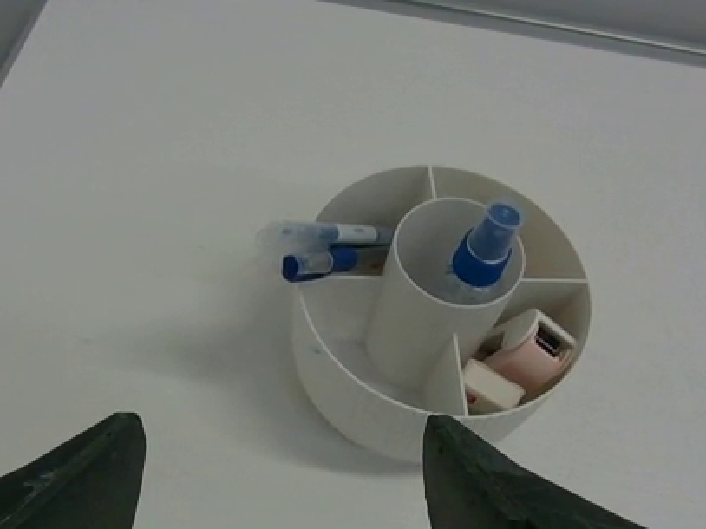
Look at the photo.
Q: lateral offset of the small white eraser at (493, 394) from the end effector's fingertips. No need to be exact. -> right: 9 centimeters
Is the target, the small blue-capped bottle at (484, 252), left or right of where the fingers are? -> right
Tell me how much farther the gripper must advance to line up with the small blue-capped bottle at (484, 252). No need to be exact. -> 13 centimeters
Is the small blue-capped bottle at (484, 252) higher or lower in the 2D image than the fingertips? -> higher
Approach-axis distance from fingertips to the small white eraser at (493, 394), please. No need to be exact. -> 10 centimeters
